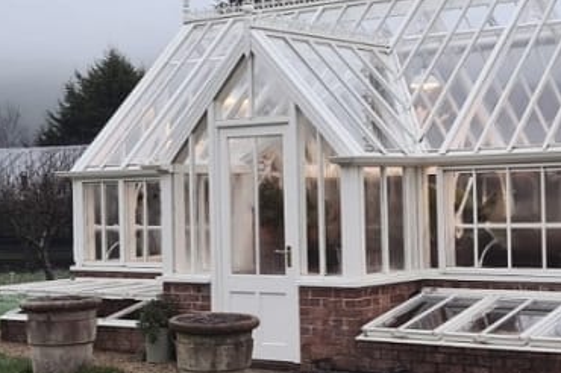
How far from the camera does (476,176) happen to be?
41.9ft

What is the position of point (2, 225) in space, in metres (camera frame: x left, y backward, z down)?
(9.83, -38.10, 1.36)

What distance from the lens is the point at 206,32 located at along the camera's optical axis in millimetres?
17007

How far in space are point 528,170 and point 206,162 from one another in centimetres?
383

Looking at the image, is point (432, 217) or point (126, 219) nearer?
point (432, 217)

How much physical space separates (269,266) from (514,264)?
2.83m

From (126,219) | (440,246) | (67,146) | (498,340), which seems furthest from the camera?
(67,146)

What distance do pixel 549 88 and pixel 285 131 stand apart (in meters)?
3.17

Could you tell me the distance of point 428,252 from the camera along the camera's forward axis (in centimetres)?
1300

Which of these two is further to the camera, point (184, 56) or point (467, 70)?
point (184, 56)

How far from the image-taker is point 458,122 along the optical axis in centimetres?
1296

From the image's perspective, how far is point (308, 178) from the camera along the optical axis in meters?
12.4

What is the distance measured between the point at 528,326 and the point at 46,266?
2131cm

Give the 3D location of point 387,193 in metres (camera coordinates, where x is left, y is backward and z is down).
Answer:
(-1.24, -12.56, 0.08)

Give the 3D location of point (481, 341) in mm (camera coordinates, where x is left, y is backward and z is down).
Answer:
(-2047, -11034, 1583)

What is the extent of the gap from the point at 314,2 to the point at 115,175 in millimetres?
4217

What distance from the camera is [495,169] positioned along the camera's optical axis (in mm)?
12579

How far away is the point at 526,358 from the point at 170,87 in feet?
24.4

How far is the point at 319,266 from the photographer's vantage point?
40.2 ft

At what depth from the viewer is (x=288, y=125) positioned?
12442 millimetres

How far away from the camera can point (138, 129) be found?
633 inches

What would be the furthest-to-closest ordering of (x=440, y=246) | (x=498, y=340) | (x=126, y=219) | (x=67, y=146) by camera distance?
(x=67, y=146) > (x=126, y=219) > (x=440, y=246) > (x=498, y=340)
